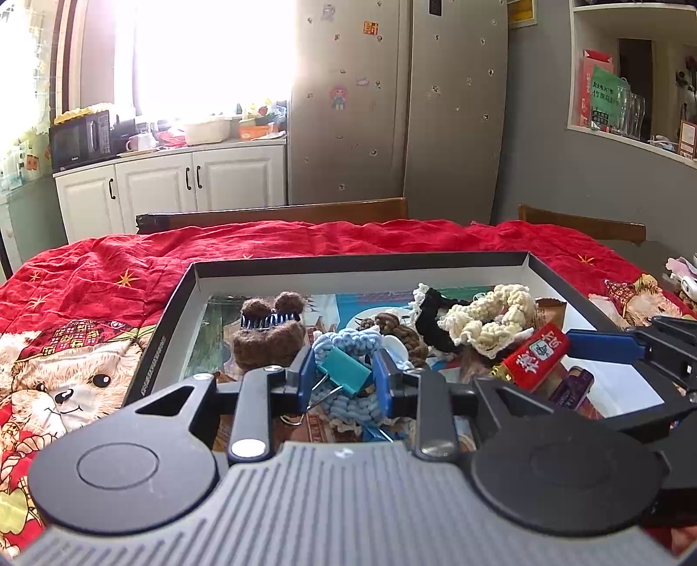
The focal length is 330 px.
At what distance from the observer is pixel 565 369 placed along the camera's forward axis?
0.188m

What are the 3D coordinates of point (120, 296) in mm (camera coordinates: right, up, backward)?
(-214, -19, -255)

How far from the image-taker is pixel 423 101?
3.603 feet

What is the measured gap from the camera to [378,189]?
1.240 metres

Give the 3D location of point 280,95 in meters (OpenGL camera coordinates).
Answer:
(-0.353, 0.989, -1.543)

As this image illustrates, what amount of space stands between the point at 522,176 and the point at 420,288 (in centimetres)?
131.1

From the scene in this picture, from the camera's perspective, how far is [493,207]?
144.1 cm

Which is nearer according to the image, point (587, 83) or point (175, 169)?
point (587, 83)

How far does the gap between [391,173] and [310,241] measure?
0.950 metres

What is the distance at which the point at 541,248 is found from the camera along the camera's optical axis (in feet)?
1.314

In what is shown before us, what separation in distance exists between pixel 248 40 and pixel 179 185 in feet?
3.213

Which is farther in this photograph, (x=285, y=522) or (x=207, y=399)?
(x=207, y=399)

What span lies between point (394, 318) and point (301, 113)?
1.066m

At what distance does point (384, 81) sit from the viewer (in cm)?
104.1

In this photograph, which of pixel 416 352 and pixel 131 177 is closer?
pixel 416 352

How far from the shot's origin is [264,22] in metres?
1.438

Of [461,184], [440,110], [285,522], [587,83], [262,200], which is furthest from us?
[262,200]

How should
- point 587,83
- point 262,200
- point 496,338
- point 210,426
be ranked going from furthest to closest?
point 262,200 → point 587,83 → point 496,338 → point 210,426

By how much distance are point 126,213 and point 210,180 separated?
50.8cm

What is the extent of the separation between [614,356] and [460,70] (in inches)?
51.39

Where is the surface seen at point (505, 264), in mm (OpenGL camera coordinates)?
(158, 12, -291)

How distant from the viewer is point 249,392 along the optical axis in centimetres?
8.6

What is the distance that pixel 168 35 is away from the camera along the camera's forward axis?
53.29 inches
